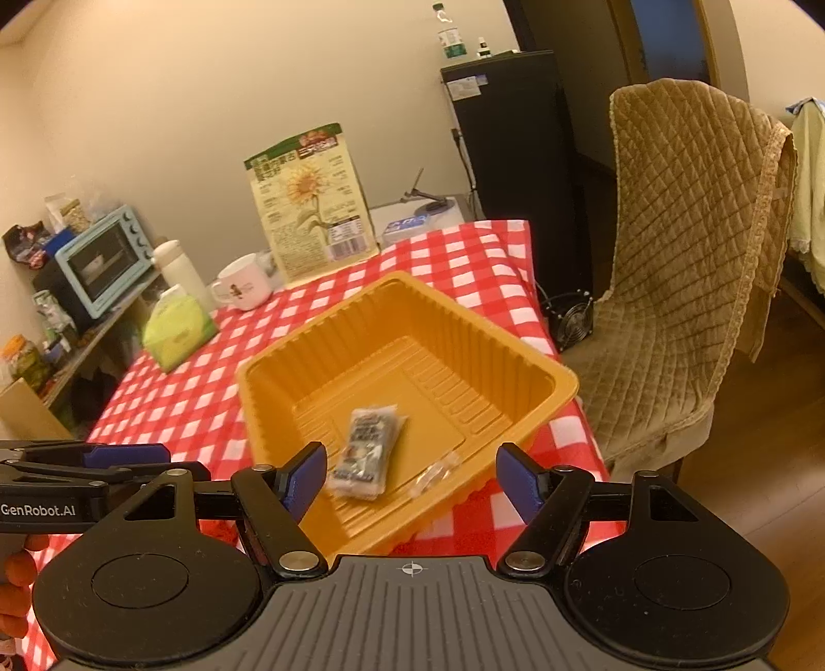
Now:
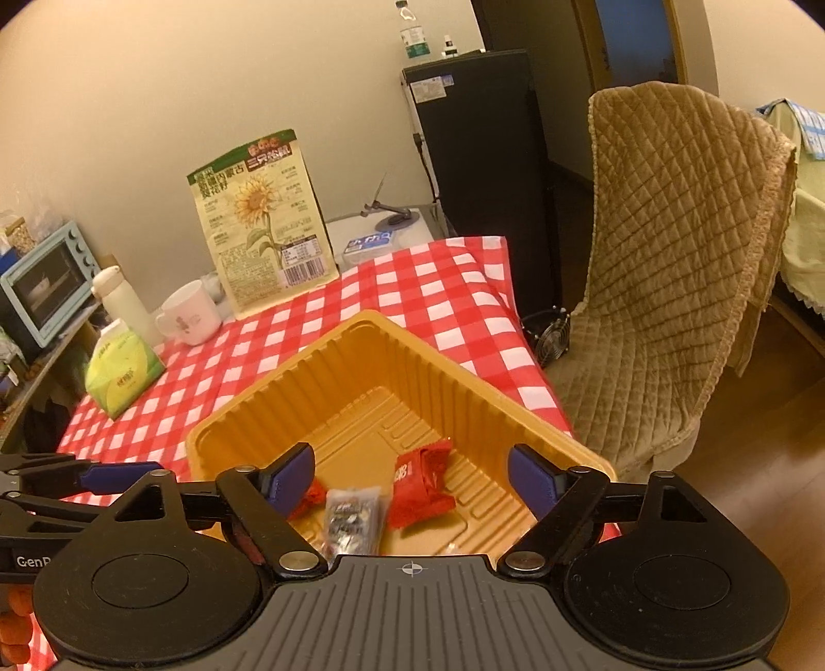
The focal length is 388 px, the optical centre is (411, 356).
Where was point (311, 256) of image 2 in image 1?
[354, 234]
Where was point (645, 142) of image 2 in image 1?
[659, 135]
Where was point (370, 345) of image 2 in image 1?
[398, 299]
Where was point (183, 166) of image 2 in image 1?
[232, 156]
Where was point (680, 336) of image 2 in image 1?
[695, 320]
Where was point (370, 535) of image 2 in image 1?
[384, 441]
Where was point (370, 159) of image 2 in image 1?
[413, 152]
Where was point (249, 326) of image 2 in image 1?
[297, 294]
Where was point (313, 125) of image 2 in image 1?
[356, 119]
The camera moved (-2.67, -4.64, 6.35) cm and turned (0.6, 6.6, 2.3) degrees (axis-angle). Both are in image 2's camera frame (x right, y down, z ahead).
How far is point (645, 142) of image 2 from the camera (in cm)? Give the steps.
In image 1: (659, 135)
Lens distortion: too large to triangulate
Depth ~ 48.9 cm
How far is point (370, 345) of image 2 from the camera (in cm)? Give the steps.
In image 1: (398, 299)
Lens distortion: small
Corrected for the turn = (398, 299) rotated by (-0.6, -6.6, -2.3) degrees = (351, 304)
Disparity in y = 304 - 345 = -41 px
Pixels from centre = 304 - 356 = -52 px
Depth = (focal length * move down - pixels from centre * move ahead) / disparity = (388 * (-4.64) - (-52) * 6.35) / (-41) = (-1800.32 - (-330.2)) / (-41) = -1470.12 / (-41) = 35.9 cm
